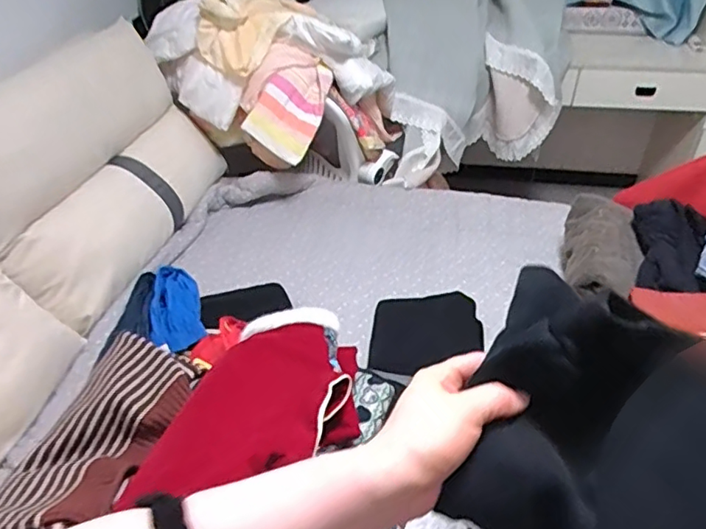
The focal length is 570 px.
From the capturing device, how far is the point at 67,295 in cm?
140.1

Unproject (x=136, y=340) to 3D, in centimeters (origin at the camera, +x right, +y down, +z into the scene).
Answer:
(-34.5, 12.2, 91.3)

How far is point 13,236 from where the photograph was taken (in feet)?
4.428

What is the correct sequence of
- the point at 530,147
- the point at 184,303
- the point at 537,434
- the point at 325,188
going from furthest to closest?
the point at 530,147 → the point at 325,188 → the point at 184,303 → the point at 537,434

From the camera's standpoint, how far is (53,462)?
32.35 inches

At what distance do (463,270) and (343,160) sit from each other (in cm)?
62.3

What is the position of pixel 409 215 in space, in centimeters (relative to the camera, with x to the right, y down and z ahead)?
(18.7, -16.2, 189.7)

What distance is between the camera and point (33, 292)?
4.552 ft

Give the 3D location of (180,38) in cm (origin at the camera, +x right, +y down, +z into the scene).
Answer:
(-58.7, -76.7, 194.5)

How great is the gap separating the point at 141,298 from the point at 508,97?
150.7 cm

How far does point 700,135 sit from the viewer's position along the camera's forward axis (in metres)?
2.283

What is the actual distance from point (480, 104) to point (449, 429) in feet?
6.629

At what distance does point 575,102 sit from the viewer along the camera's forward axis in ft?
7.464

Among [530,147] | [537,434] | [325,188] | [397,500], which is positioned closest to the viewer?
[397,500]

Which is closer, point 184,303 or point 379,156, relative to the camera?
point 184,303

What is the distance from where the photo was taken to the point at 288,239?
5.770ft

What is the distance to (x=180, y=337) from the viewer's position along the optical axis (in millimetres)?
1333

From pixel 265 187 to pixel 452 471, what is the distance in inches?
64.50

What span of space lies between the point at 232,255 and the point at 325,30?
71.8 centimetres

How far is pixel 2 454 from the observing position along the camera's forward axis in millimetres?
1142

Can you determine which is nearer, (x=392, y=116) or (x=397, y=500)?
(x=397, y=500)

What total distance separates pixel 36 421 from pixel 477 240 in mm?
1273
